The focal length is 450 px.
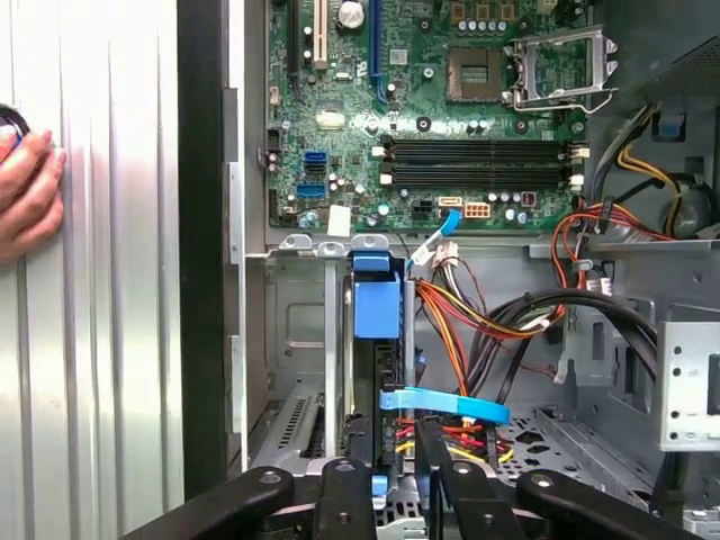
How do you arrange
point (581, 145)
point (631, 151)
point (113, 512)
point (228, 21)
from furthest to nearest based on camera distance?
point (113, 512) > point (631, 151) > point (581, 145) > point (228, 21)

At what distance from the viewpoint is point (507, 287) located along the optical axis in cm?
36.1

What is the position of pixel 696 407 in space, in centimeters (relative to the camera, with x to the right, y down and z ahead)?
(15.7, 6.1, 20.4)

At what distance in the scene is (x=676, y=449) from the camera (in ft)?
0.67

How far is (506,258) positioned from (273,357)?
0.21 meters

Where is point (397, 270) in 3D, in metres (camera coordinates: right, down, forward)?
(0.018, -0.002, 0.213)

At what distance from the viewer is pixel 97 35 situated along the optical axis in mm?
360

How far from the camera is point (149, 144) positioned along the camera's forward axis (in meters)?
0.36

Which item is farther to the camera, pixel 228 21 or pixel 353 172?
pixel 353 172

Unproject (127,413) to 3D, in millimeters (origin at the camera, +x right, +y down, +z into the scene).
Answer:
(-197, 117, 375)

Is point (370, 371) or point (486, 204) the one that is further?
point (486, 204)

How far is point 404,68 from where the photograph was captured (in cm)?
34.5

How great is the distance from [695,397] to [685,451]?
0.04m

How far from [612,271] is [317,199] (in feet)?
0.72

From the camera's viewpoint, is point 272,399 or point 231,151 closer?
point 231,151

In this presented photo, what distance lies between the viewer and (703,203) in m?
0.35

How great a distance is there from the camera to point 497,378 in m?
0.36

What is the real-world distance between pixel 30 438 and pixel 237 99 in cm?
36.2

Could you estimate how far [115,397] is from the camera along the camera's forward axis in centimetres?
37.5

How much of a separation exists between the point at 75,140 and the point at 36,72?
0.06 m

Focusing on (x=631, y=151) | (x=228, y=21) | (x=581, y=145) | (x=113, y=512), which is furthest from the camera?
(x=113, y=512)

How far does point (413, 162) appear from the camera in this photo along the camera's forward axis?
1.127 feet

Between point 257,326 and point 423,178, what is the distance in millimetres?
170
